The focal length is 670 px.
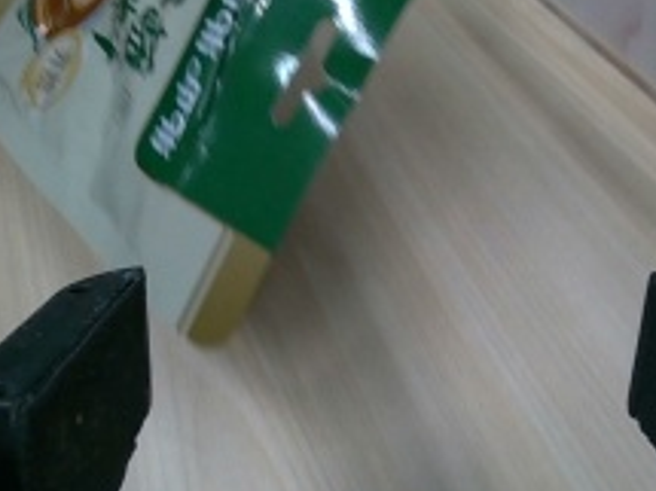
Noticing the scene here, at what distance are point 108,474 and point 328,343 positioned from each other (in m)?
0.103

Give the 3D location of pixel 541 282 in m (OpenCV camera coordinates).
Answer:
(0.057, 0.010, 0.176)

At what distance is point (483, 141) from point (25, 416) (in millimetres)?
172

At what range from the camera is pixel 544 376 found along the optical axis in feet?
0.528

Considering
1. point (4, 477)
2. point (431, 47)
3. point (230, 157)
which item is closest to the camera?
point (4, 477)

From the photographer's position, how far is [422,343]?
0.567 feet

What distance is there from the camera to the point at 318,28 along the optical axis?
0.141m

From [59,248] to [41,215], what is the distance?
19mm

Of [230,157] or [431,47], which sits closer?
[230,157]

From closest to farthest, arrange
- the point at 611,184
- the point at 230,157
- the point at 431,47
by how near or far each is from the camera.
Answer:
the point at 230,157
the point at 611,184
the point at 431,47

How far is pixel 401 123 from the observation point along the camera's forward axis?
0.219 meters

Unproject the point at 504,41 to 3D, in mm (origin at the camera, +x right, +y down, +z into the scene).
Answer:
(62, -71, 231)

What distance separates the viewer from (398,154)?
0.695 ft

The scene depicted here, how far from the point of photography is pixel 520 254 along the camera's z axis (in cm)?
18.2

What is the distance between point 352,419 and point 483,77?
124 millimetres

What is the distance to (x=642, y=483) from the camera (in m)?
0.143

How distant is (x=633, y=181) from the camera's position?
18.8cm

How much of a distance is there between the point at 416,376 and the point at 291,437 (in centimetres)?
3.5

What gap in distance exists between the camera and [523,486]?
0.485ft

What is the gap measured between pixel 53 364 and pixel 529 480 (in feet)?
0.381

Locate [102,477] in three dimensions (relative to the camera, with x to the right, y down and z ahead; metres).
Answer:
(-0.027, 0.027, 0.078)

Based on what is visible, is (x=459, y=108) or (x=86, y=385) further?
(x=459, y=108)

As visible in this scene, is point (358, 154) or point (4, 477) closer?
point (4, 477)
